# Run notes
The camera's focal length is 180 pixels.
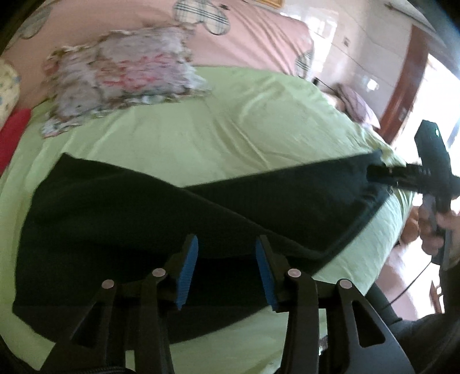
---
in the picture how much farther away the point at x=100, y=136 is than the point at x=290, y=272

About 19.8 cm.

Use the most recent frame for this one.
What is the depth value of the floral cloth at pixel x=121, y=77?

About 30.1 cm.

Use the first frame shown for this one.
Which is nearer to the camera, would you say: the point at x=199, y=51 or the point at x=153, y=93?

The point at x=153, y=93.

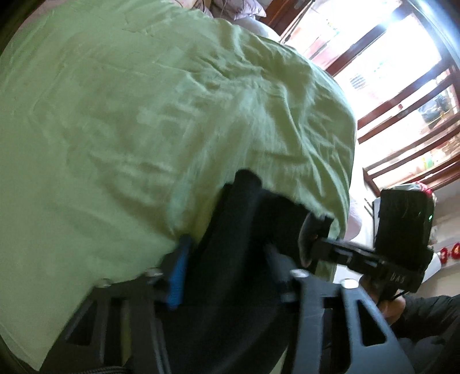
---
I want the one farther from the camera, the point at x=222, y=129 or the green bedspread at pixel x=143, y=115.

The point at x=222, y=129.

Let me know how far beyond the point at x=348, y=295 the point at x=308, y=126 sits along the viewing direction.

About 15.1 cm.

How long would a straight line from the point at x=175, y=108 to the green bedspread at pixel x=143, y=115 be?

About 3.0 cm.

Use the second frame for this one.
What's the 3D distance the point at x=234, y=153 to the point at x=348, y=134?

About 23.2 cm.

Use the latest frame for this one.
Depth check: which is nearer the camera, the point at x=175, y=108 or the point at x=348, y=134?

The point at x=175, y=108.

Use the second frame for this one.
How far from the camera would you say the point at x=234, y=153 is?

About 14.4 cm.

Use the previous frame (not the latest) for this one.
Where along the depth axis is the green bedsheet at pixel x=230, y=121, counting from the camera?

About 37.2 cm.

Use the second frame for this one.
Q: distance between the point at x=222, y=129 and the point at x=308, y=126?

About 13.1 cm.

